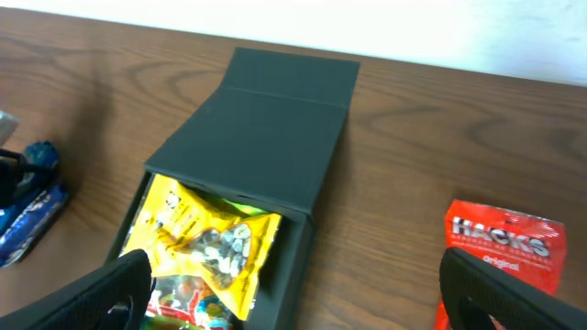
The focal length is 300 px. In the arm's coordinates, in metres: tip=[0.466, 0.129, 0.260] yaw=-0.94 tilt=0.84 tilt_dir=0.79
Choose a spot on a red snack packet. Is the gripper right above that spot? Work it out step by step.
Red snack packet: at (512, 238)
Where the gripper would land: (333, 283)
Gap right in the image ≈ 0.183 m
Gap up in the image ≈ 0.041 m
Image right, in the arm's axes = (cos(yaw), sin(yaw)) = (cos(-0.94), sin(-0.94)) = (0.590, -0.808)
Image up, in the arm's axes = (-sin(yaw), cos(yaw)) = (0.808, 0.590)
Move = gap right × image right + gap up × image up = 0.183 × (0.590, -0.808) + 0.041 × (0.808, 0.590) = (0.141, -0.124) m
Target = tip + move = (0.466, 0.129) + (0.141, -0.124) = (0.607, 0.005) m
Distance to move = √(0.141² + (-0.124)²) = 0.188 m
Lined up (within 0.02 m)? 0.188 ≥ 0.02, so no
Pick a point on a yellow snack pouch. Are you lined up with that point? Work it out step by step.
Yellow snack pouch: at (208, 243)
Where the gripper would land: (333, 283)
Gap right in the image ≈ -0.128 m
Gap up in the image ≈ 0.039 m
Image right, in the arm's axes = (cos(yaw), sin(yaw)) = (cos(-0.94), sin(-0.94)) = (0.590, -0.808)
Image up, in the arm's axes = (-sin(yaw), cos(yaw)) = (0.808, 0.590)
Move = gap right × image right + gap up × image up = -0.128 × (0.590, -0.808) + 0.039 × (0.808, 0.590) = (-0.044, 0.126) m
Target = tip + move = (0.466, 0.129) + (-0.044, 0.126) = (0.422, 0.255) m
Distance to move = √((-0.044)² + 0.126²) = 0.133 m
Lined up (within 0.02 m)? 0.133 ≥ 0.02, so no
